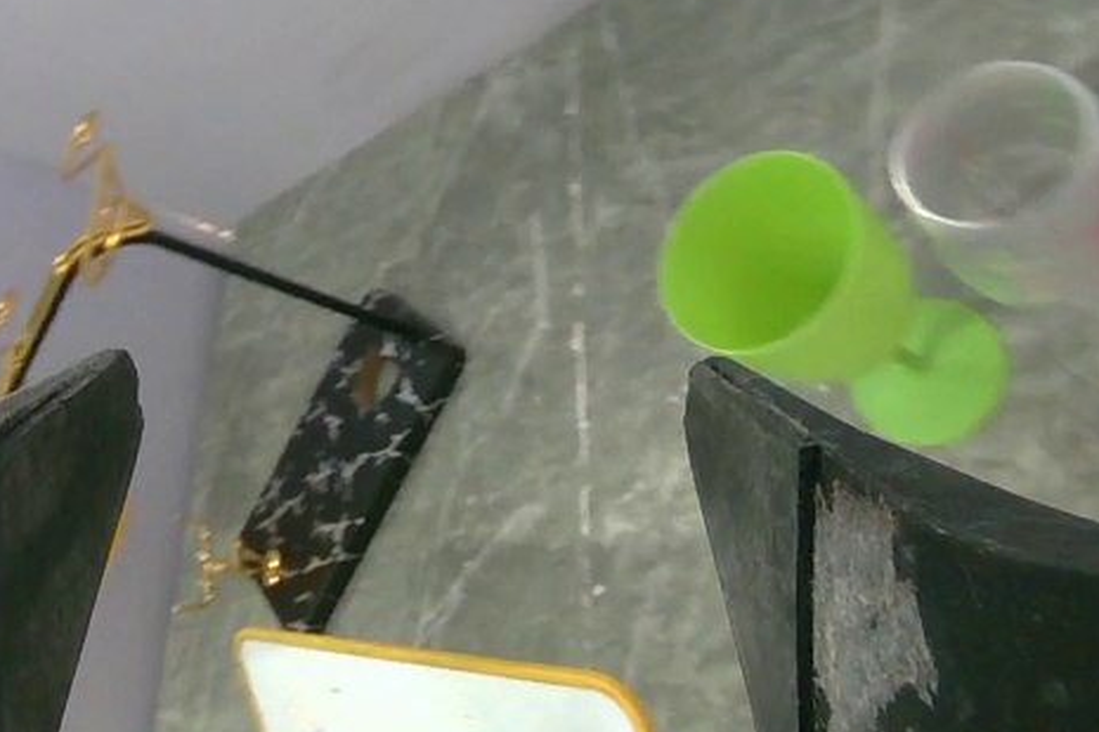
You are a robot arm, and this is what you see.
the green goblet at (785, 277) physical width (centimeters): 7
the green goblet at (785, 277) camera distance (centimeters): 41
